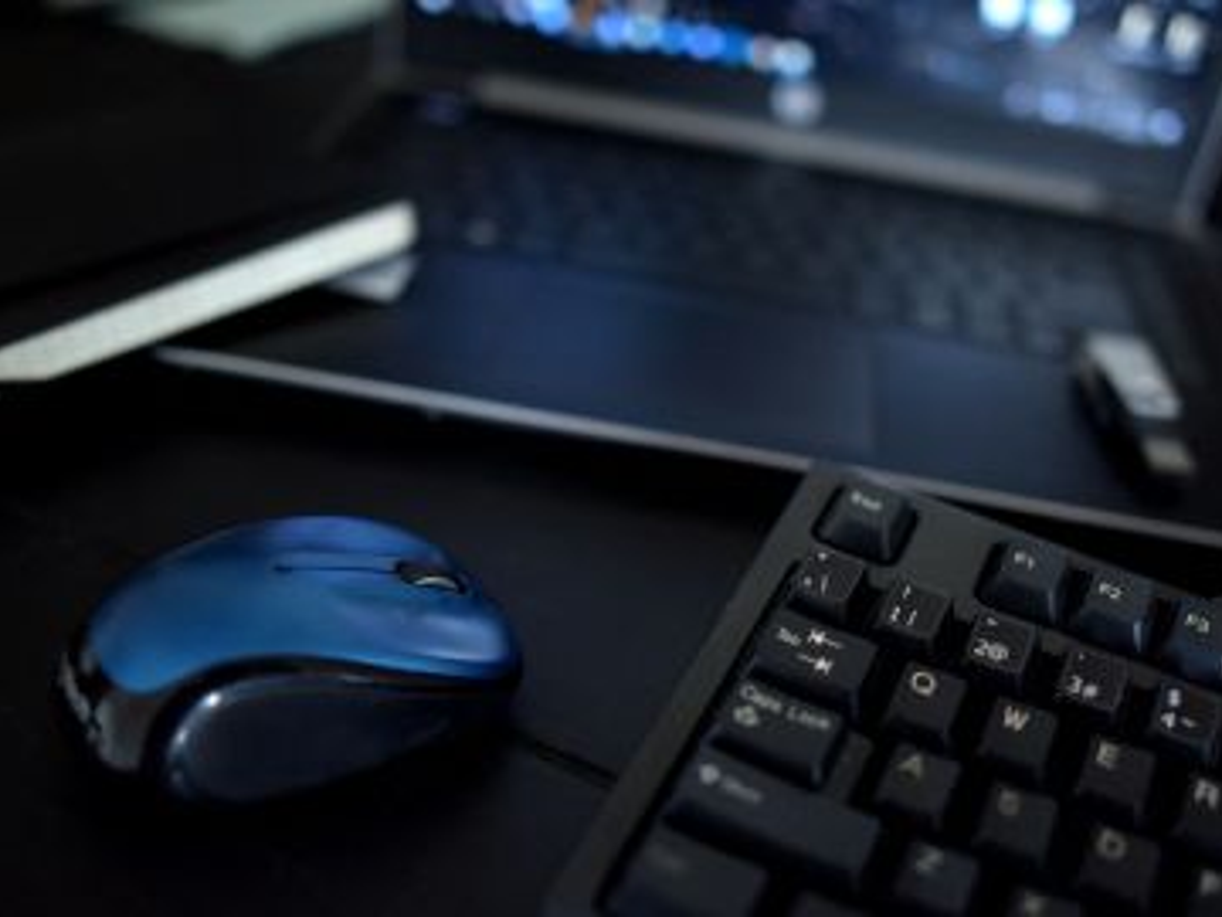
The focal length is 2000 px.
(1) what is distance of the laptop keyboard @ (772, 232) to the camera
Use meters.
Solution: 0.620 m
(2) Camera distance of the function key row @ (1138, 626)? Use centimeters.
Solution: 42.4 cm
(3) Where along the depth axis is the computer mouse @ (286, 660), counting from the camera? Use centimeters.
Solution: 39.0 cm
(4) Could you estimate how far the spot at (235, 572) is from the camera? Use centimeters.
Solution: 40.5 cm
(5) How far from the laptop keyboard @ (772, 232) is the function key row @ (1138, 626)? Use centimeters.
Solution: 23.4 cm
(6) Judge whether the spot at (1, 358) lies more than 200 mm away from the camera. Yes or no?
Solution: Yes
